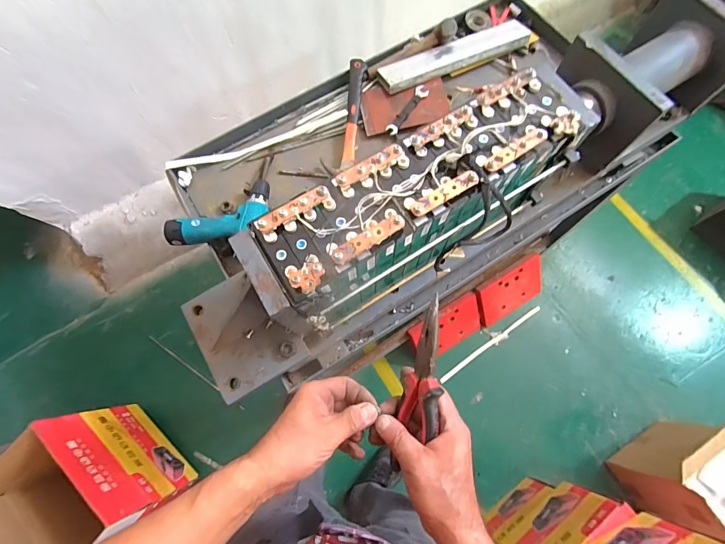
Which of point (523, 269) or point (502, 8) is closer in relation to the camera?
point (502, 8)

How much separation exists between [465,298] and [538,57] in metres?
0.749

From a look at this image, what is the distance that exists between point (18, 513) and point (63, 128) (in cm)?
114.6

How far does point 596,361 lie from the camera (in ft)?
4.568

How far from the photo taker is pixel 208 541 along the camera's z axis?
0.319 meters

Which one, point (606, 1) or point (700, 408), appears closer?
point (700, 408)

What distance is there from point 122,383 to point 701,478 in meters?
1.978

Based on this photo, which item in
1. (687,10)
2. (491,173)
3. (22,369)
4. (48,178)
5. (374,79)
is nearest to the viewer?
(491,173)

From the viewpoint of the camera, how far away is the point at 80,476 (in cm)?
93.0

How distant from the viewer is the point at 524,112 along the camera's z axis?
52.0cm

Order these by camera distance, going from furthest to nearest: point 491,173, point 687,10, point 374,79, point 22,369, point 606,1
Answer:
point 606,1 > point 22,369 > point 374,79 > point 687,10 > point 491,173

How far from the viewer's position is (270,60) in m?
1.263

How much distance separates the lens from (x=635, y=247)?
4.855 feet

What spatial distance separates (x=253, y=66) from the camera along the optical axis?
126.2 centimetres

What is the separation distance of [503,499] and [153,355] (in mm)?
1419

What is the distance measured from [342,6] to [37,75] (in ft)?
2.988

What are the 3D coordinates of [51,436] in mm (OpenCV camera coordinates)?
(-800, 424, 943)

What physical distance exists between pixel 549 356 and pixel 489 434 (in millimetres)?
378

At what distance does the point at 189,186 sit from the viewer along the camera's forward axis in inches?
34.45

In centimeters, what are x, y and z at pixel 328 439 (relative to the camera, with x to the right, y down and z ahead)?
(-3.3, 16.5, 36.1)

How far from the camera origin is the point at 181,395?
144.1 centimetres

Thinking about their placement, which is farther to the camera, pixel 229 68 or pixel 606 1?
pixel 606 1

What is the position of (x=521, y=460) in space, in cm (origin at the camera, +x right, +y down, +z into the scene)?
(57.2, 67.7, 131.2)
